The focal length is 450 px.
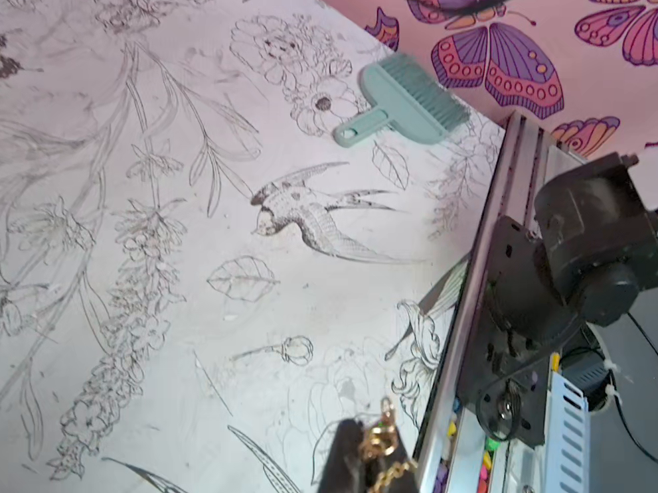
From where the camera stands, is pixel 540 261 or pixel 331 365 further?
pixel 540 261

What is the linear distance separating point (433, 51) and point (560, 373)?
40.1 cm

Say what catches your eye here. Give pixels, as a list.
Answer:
- gold necklace (392,477)

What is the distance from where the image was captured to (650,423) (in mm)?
385

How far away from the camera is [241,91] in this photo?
422 millimetres

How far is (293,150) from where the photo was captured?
40.6 cm

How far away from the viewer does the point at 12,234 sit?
0.955 feet

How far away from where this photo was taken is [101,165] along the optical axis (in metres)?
0.334

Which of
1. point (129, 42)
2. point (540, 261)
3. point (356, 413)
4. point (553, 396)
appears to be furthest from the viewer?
point (129, 42)

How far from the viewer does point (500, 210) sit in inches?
18.32

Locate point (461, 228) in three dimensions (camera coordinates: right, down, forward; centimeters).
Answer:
(13.2, -1.8, 43.1)

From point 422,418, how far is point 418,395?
0.046 ft

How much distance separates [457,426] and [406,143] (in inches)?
10.45

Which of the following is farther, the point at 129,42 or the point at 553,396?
the point at 129,42

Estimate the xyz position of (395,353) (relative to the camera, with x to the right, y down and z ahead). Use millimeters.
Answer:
(50, 73, 339)

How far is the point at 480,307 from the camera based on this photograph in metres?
0.377

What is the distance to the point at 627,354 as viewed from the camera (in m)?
0.418

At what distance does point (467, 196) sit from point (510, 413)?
21.0 cm
